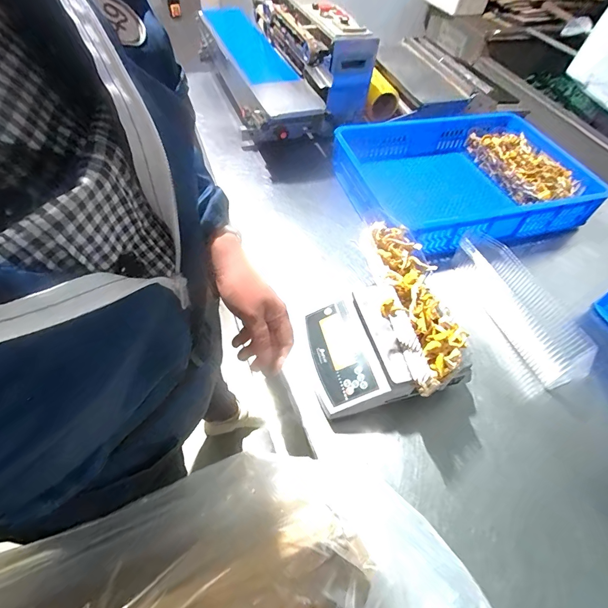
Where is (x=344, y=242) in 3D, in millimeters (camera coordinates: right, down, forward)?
(94, -144, 849)

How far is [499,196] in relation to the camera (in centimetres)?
95.4

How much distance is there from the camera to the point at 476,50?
6.784 feet

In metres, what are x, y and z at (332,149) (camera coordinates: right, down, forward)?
(0.080, -0.437, 1.023)

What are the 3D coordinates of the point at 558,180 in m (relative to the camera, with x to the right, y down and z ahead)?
(0.690, -0.336, 0.976)

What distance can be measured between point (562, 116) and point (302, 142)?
1.325 m

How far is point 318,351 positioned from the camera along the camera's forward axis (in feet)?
2.009

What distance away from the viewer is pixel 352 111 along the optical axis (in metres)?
1.068

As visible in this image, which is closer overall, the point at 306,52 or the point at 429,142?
the point at 306,52

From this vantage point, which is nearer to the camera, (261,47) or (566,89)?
(261,47)

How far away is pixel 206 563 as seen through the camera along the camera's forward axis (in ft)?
1.013

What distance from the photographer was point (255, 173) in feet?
3.191

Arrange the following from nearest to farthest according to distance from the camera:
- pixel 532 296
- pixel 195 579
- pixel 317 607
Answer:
pixel 195 579
pixel 317 607
pixel 532 296

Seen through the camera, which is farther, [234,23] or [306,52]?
[234,23]

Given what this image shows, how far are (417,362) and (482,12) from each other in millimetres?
2450

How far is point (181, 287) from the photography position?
0.247 meters

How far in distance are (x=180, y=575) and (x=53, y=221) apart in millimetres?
292

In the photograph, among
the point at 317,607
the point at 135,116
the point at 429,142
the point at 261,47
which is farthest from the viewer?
the point at 261,47

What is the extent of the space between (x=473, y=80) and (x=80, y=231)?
1434 millimetres

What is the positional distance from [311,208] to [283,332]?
559 millimetres

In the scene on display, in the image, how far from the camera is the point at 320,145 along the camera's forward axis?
3.536 feet

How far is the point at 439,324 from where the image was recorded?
535 mm

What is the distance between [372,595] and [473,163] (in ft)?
3.642
